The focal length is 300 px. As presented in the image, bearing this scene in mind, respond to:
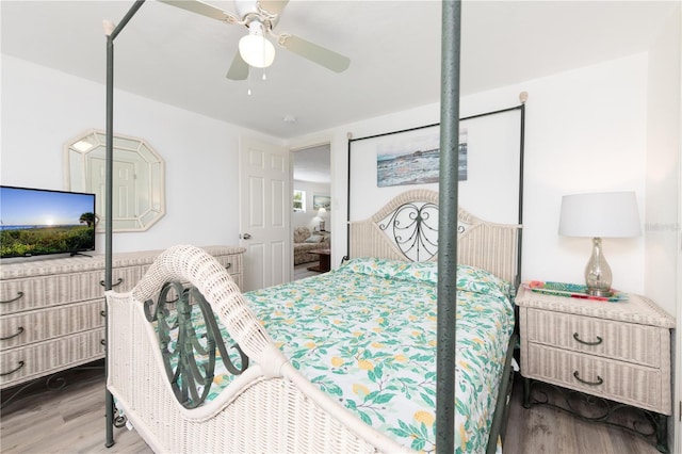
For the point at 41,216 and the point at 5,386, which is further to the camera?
the point at 41,216

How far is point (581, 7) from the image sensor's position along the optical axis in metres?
1.64

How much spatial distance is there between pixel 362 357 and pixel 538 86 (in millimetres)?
2599

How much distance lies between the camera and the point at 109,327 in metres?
1.48

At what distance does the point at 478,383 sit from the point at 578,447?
113cm

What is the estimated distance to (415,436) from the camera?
0.78 m

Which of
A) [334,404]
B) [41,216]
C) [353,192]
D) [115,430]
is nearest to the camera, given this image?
[334,404]

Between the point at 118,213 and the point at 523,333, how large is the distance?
3390mm

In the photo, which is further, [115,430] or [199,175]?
[199,175]

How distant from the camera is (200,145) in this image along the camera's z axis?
330 cm

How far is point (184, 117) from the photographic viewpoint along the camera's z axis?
3.15 meters

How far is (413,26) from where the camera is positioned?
1789 millimetres

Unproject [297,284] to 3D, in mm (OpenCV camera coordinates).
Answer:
(-351, 463, 2418)

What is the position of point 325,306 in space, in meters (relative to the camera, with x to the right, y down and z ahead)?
(-0.10, 0.49, 1.84)

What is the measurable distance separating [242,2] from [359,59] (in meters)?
0.98

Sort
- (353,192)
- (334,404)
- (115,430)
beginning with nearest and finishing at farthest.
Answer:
(334,404) < (115,430) < (353,192)

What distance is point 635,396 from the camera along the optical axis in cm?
164

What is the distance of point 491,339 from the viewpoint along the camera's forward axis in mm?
1417

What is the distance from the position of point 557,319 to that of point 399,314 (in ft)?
3.43

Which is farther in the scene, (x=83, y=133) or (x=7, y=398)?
(x=83, y=133)

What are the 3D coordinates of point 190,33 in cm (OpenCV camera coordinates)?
(-94, -120, 185)

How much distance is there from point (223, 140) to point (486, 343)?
336cm

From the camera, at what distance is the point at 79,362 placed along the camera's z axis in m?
2.06
